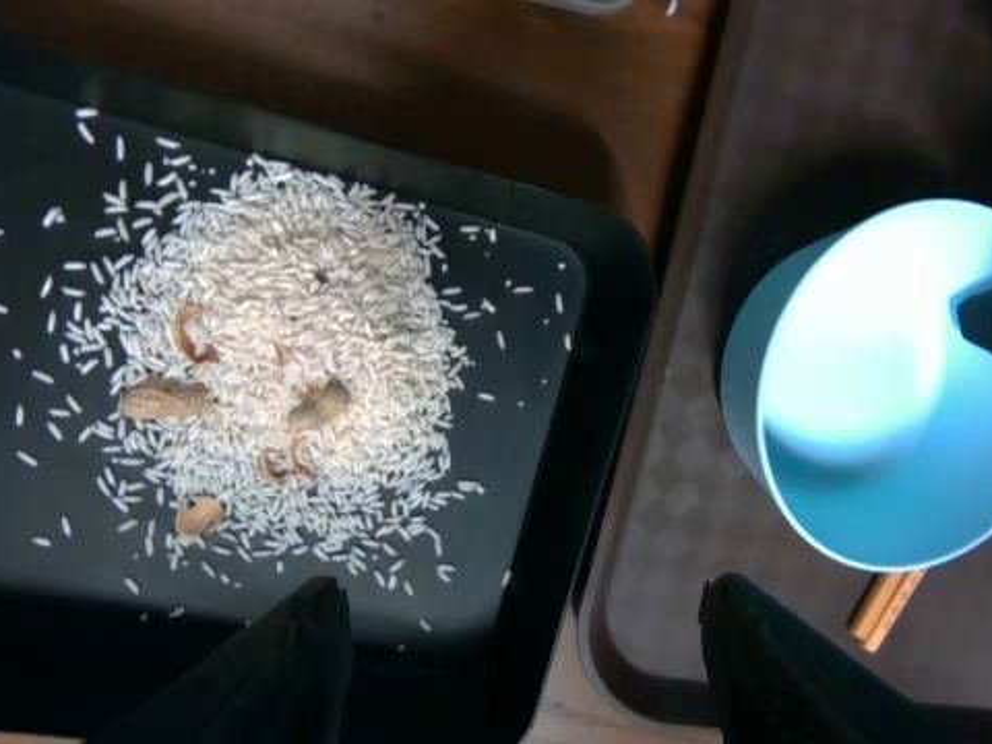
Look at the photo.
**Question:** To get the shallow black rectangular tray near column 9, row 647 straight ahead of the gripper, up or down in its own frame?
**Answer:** down

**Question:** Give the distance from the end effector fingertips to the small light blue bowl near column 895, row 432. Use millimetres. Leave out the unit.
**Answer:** 209

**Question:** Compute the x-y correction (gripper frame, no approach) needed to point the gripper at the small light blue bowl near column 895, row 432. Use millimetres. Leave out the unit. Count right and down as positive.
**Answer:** [140, 58]

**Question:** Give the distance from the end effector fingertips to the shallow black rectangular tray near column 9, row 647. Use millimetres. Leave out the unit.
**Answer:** 208

